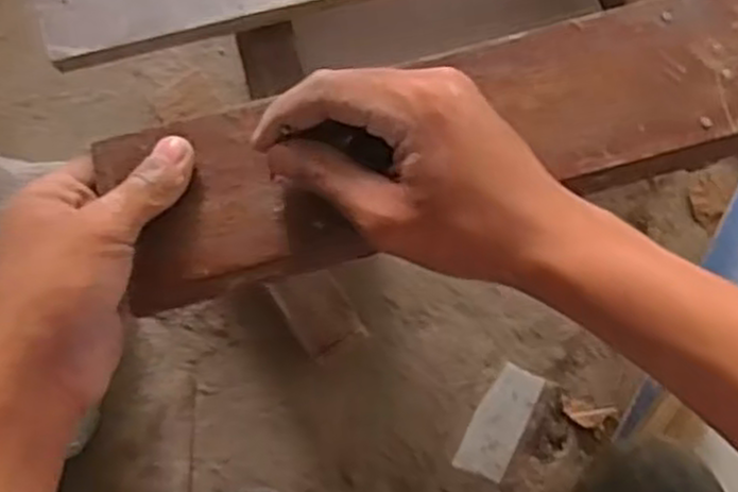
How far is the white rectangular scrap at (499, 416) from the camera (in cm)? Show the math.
Edge pixels: (525, 370), (475, 476)
True size ≈ 9.2 cm
Size in pixels = sqrt((525 - 475)^2 + (476 - 370)^2) = 117 px
Focal length ≈ 810 px
Distance = focal length * true size / size in pixels = 810 * 9.2 / 117 = 63.7 cm
